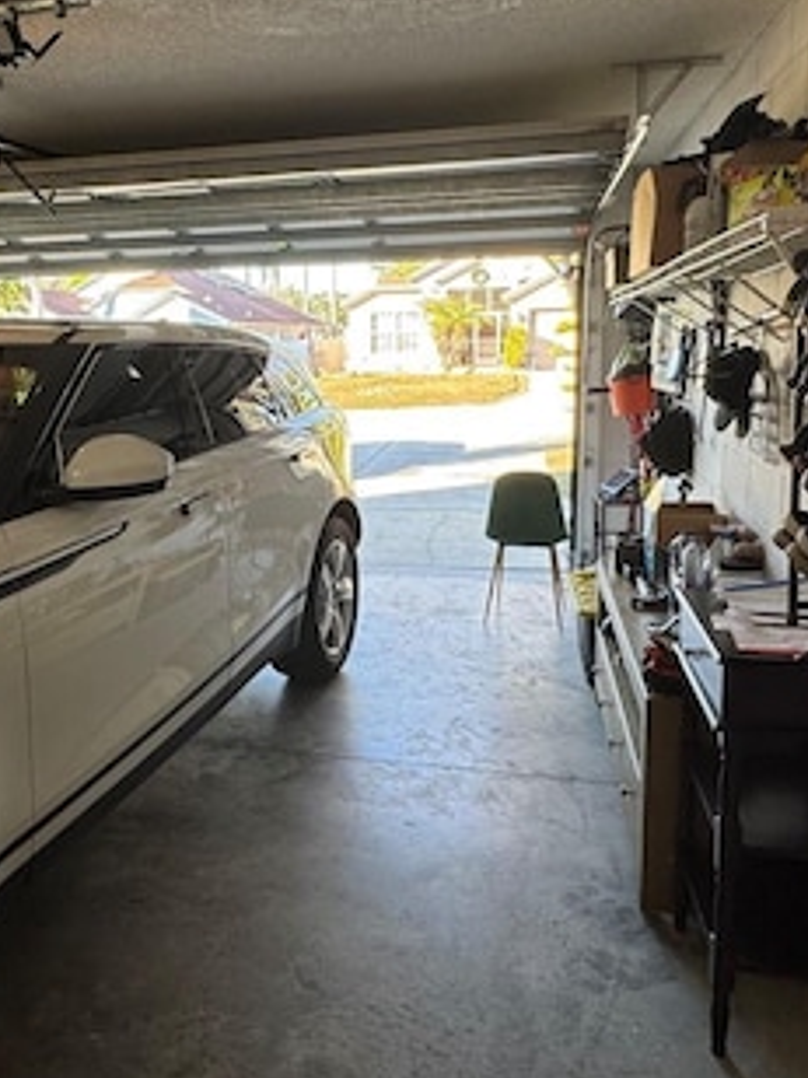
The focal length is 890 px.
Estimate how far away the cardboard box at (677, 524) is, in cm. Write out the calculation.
Endpoints: (644, 534), (719, 518)
Real span ≈ 26.5 cm
Apparent span = √((719 − 644)² + (534 − 518)²) = 77 px
Depth = focal length × real span / apparent span = 890 × 26.5 / 77 = 306.3 cm
